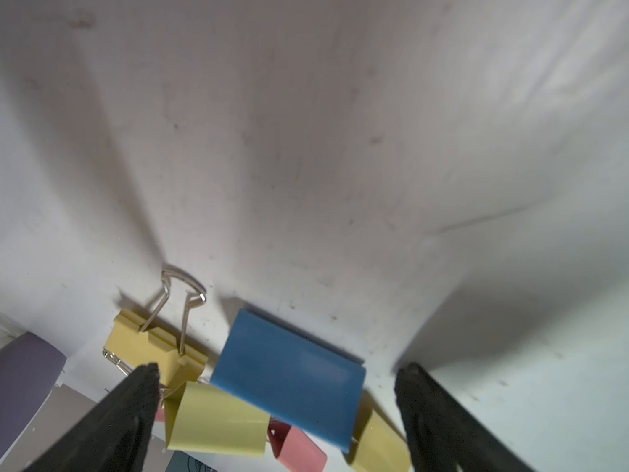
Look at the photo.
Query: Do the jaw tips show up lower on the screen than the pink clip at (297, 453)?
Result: no
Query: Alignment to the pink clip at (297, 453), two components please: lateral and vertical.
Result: right 1.3 cm and down 11.5 cm
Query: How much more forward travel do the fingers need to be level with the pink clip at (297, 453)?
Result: 3.5 cm
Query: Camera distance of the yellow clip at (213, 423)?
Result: 13.7 cm
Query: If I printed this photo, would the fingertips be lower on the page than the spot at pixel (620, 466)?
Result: no
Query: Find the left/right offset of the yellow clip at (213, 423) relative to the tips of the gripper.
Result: left 3.1 cm
